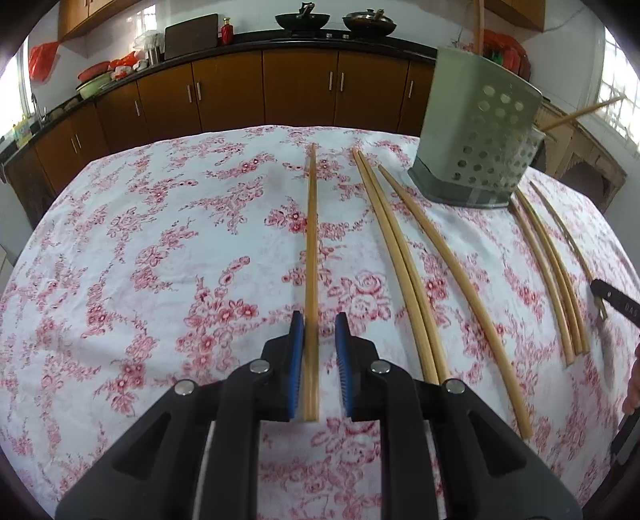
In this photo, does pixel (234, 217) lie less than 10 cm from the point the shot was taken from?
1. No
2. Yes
1. No
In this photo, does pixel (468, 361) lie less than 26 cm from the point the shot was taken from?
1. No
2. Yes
2. Yes
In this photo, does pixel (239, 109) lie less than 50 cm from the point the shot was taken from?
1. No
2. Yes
1. No
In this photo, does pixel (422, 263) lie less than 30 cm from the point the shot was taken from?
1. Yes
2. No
1. Yes
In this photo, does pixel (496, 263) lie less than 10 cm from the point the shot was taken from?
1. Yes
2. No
2. No
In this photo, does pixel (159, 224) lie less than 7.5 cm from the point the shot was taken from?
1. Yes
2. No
2. No
